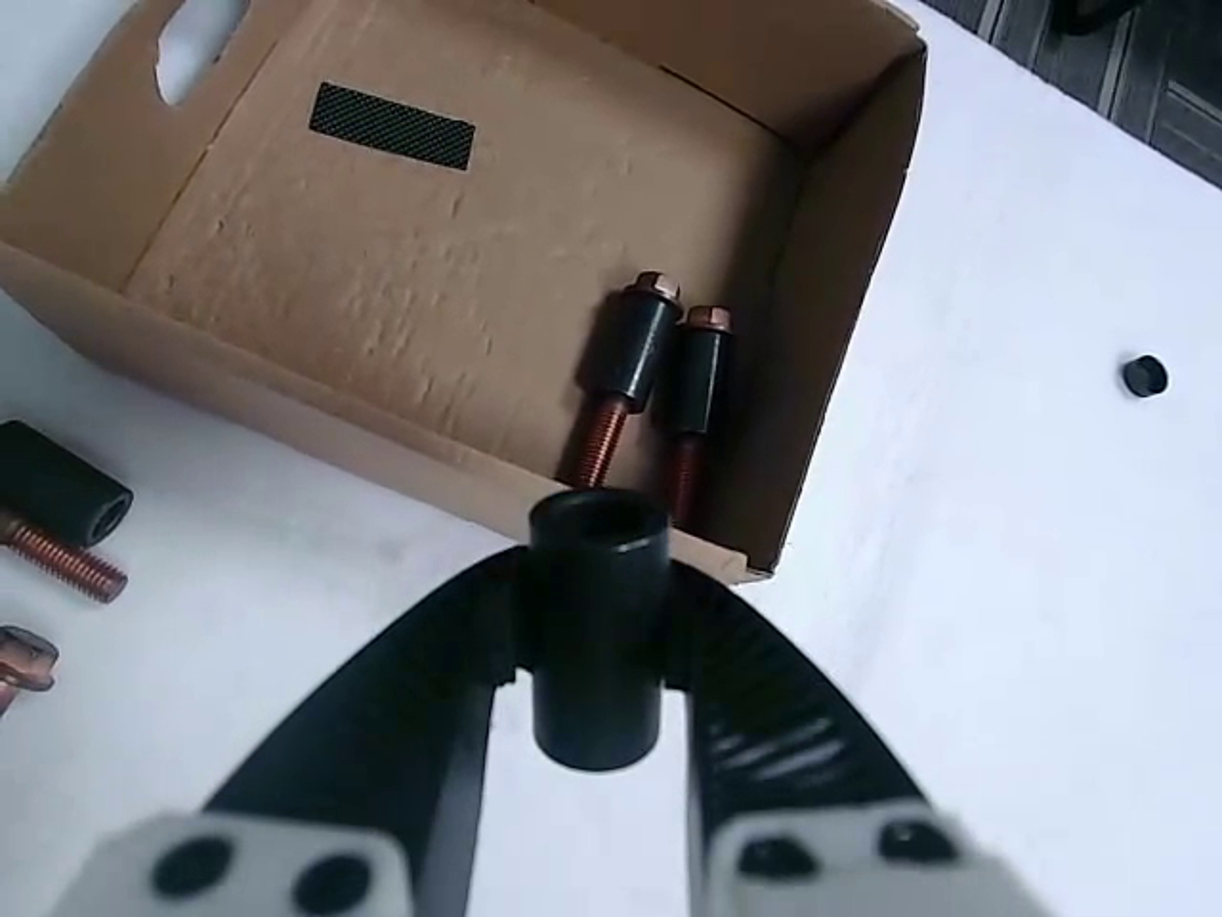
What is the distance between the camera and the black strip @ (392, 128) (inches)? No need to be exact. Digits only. 11
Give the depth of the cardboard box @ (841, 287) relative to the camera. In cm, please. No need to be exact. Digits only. 25
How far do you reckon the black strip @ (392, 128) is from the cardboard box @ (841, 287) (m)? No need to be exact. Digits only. 0.15
